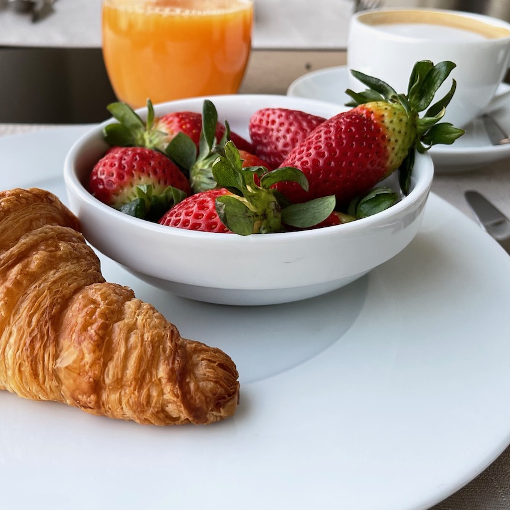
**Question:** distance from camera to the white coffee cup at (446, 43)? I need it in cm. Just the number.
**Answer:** 49.1

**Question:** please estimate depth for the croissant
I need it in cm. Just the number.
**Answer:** 32.3

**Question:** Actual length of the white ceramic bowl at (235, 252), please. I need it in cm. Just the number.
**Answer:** 13.3

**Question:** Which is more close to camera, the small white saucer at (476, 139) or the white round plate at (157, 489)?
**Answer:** white round plate

